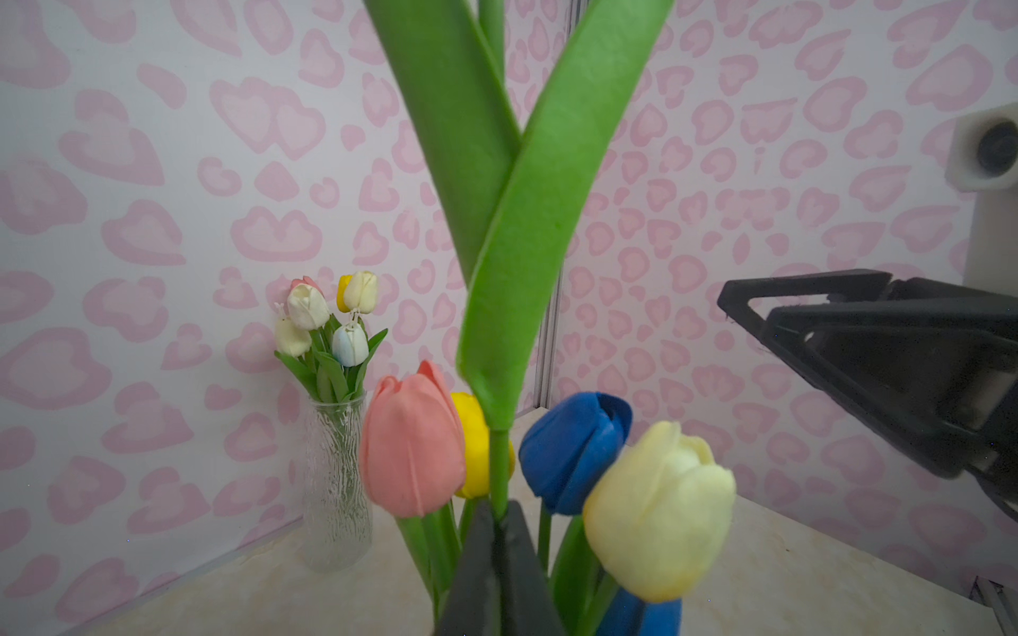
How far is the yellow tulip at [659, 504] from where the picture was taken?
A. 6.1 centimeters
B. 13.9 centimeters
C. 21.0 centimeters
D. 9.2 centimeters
D. 9.2 centimeters
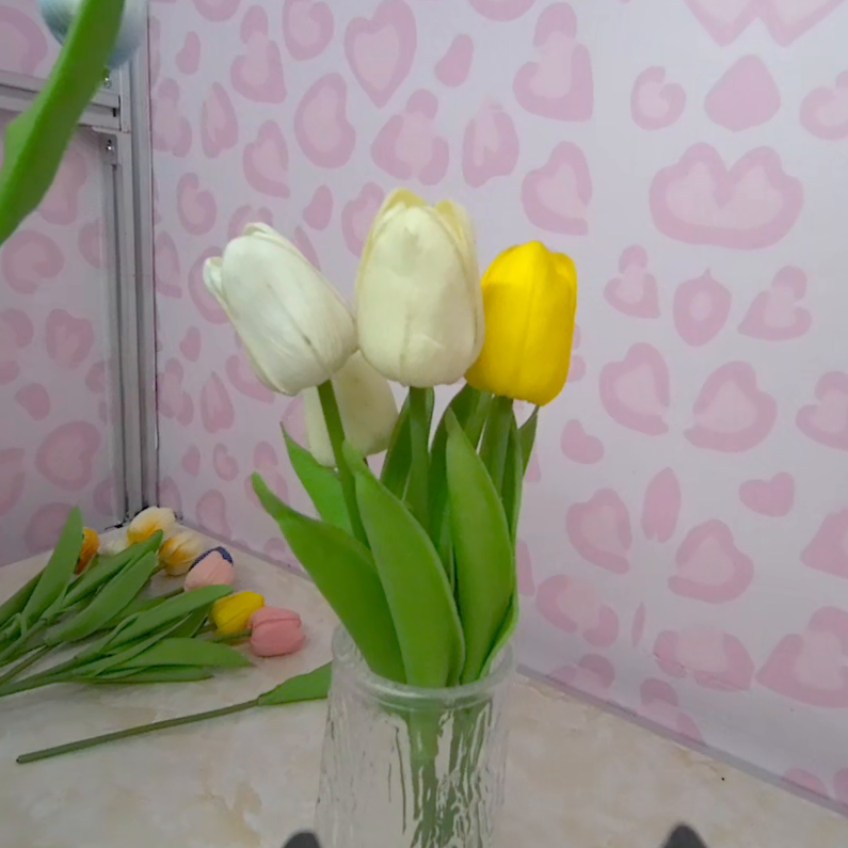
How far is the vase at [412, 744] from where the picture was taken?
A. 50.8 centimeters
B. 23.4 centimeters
B. 23.4 centimeters
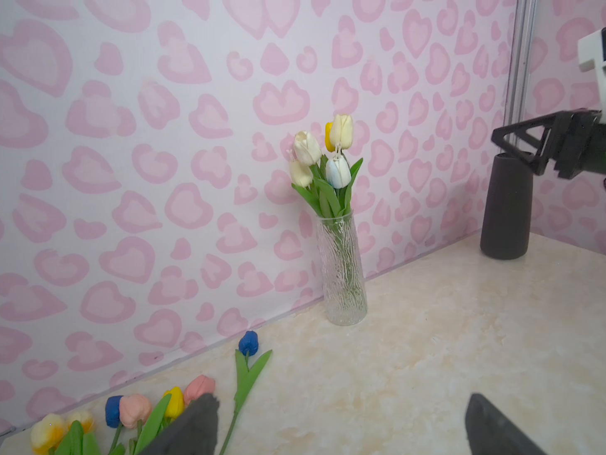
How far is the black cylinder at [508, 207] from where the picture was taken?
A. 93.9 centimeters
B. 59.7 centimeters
B. 59.7 centimeters
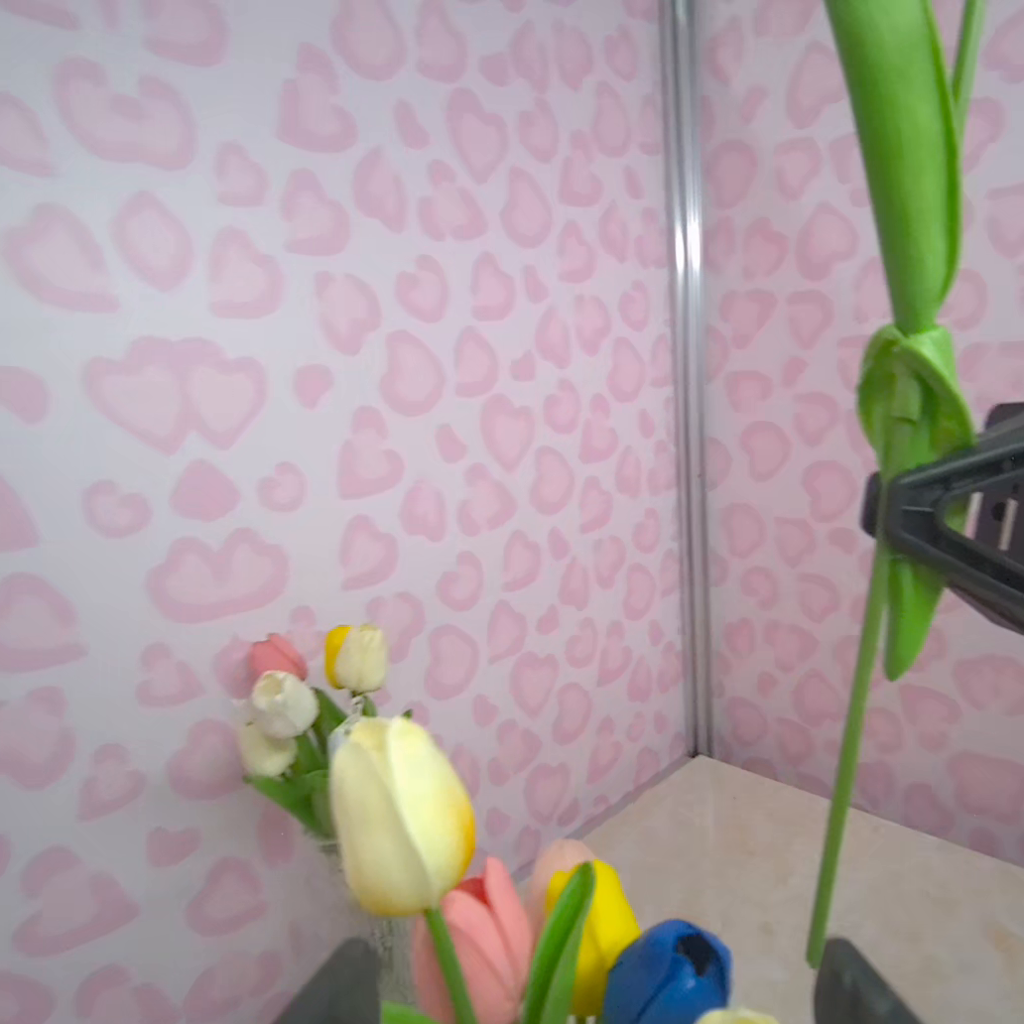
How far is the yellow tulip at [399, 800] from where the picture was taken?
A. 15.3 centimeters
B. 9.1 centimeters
A. 15.3 centimeters
